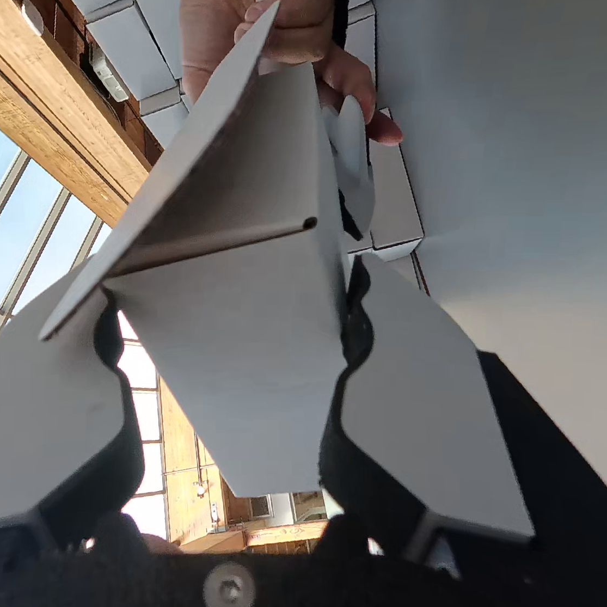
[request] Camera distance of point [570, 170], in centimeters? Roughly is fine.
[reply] 20 cm
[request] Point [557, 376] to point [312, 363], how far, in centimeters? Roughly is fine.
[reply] 19 cm
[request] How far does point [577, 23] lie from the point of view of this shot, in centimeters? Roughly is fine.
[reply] 17 cm
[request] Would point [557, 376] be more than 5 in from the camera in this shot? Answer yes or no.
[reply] yes
